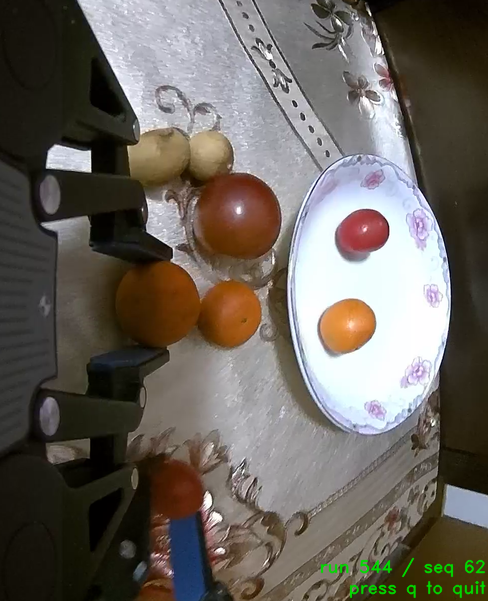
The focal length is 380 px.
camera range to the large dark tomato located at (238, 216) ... 161 mm
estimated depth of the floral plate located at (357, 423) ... 211 mm
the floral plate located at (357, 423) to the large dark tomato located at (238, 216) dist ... 140 mm
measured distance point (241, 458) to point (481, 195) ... 267 mm
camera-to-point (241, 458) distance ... 199 mm
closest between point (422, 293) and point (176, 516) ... point (176, 516)
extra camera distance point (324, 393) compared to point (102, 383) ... 98 mm
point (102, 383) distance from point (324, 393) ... 132 mm
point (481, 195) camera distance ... 254 mm
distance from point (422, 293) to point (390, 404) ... 98 mm
